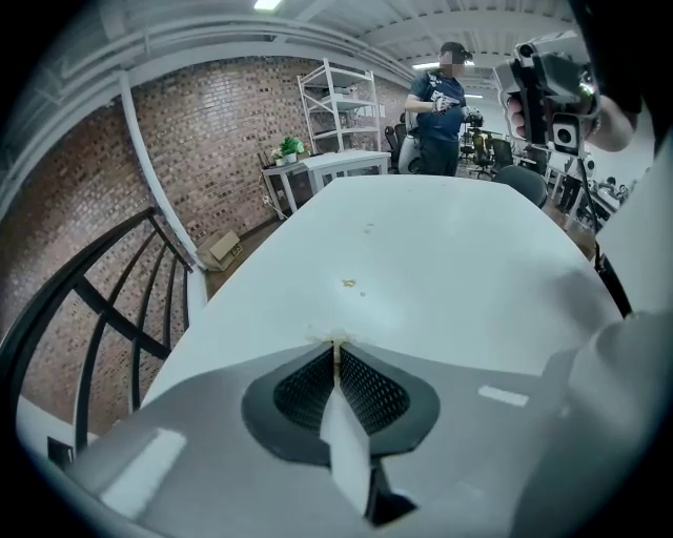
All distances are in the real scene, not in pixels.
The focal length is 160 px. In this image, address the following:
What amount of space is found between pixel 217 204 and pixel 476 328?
2282 millimetres

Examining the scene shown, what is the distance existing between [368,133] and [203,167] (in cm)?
290.4

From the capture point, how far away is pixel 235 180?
161.2 centimetres

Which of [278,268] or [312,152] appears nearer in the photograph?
[278,268]

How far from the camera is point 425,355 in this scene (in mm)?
99

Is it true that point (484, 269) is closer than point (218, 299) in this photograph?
Yes

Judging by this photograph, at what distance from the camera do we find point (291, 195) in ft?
5.547

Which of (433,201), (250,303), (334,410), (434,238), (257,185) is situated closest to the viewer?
(334,410)

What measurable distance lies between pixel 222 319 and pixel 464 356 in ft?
0.754

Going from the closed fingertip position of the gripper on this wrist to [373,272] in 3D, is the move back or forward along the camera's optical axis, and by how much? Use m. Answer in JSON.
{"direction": "forward", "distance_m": 0.058}

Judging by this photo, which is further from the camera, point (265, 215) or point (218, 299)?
point (265, 215)

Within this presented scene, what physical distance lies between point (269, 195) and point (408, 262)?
2304mm

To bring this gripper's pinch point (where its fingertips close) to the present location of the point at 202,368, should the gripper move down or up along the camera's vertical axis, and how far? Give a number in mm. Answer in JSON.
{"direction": "down", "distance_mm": 45}

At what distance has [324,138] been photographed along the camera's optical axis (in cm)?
213.5

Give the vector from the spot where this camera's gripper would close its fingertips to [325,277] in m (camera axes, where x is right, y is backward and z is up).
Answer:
(-0.021, -0.064, 0.040)

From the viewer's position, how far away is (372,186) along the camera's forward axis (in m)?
0.391

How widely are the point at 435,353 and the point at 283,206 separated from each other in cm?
244.4

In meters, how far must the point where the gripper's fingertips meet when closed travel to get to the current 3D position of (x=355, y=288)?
0.057

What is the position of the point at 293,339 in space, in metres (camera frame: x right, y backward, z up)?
(-0.037, -0.126, -0.063)

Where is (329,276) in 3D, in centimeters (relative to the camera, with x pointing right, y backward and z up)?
(-0.8, -17.4, -1.2)

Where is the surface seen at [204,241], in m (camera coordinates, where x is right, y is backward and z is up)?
(-1.632, -1.624, 0.303)

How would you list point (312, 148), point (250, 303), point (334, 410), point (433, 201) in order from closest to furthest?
1. point (334, 410)
2. point (250, 303)
3. point (433, 201)
4. point (312, 148)

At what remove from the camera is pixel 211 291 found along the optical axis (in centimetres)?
134.1

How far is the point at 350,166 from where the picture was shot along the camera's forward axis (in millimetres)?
966

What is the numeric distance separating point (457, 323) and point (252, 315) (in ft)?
0.628

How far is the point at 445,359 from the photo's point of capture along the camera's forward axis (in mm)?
92

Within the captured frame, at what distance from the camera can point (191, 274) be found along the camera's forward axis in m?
1.443
